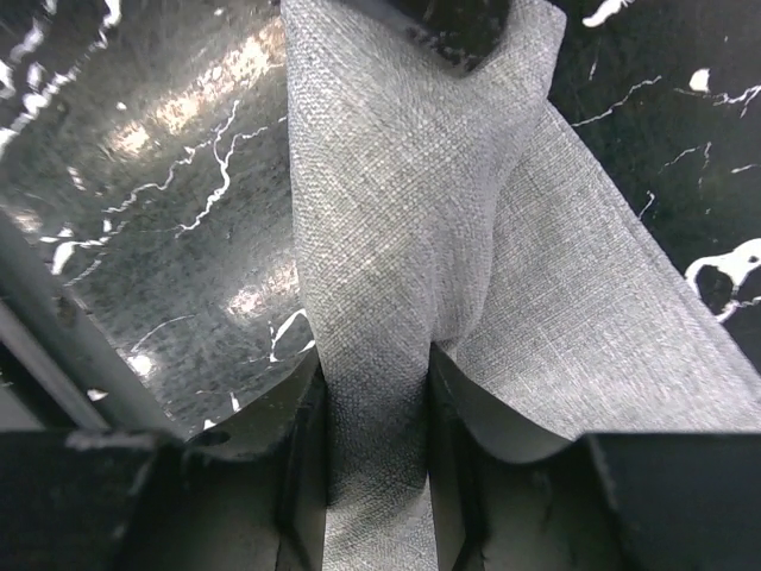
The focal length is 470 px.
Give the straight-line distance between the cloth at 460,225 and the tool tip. 0.054 meters
